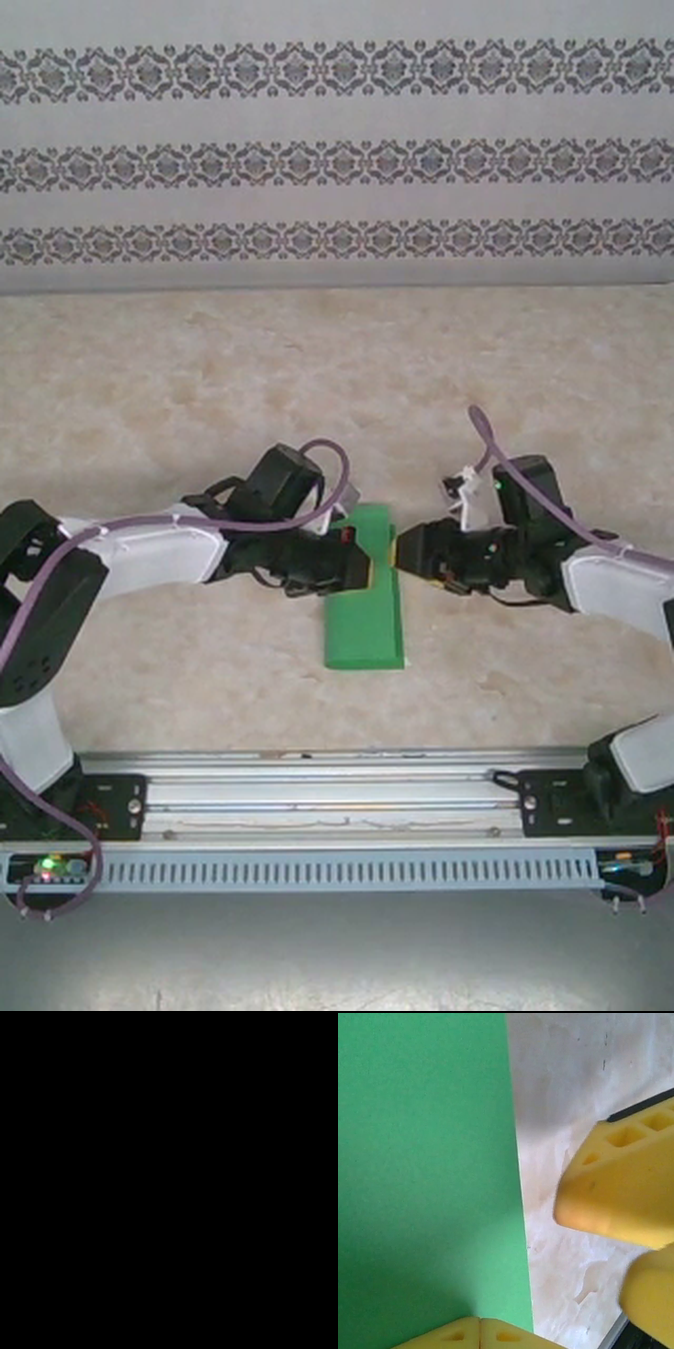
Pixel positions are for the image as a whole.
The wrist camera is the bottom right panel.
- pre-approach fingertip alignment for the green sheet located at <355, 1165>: Left 20 millimeters; up 52 millimeters.
